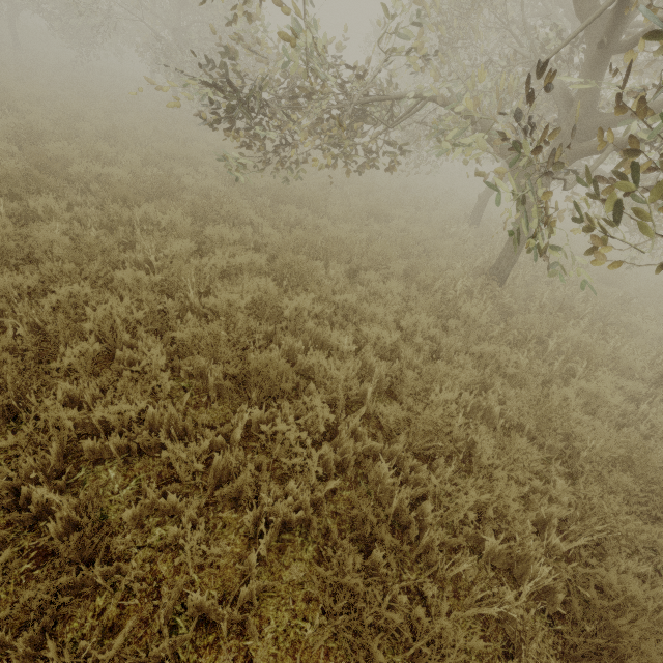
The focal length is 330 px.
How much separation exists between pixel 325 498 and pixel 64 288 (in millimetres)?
3677

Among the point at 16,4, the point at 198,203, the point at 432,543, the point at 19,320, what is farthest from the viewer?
the point at 16,4

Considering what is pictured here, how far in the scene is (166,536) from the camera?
2.59m

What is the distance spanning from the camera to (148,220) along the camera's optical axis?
21.1ft

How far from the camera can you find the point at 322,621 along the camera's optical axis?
235 cm

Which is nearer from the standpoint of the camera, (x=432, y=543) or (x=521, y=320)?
(x=432, y=543)

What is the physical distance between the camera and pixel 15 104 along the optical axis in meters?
10.2

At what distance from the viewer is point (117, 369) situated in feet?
11.7

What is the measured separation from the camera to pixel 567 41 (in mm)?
3619

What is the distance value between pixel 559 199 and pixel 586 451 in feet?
108

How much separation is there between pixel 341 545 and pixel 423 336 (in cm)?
343

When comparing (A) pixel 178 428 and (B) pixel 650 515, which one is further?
(B) pixel 650 515

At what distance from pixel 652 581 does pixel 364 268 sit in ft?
19.5

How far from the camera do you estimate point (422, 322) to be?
205 inches

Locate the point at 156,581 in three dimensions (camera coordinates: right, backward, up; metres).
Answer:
(-1.24, -2.35, -1.78)

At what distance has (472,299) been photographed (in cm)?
615

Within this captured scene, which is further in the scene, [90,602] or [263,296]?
[263,296]

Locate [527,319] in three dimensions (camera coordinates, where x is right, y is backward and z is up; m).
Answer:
(3.72, -6.29, 0.23)

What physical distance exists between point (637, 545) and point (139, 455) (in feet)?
15.8

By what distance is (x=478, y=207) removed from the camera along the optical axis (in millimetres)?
11805

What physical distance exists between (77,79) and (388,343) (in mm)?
22658

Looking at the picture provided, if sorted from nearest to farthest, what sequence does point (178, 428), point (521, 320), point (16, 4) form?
point (178, 428) → point (521, 320) → point (16, 4)

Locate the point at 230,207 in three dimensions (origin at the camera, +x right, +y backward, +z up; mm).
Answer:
(-2132, -6996, 2613)
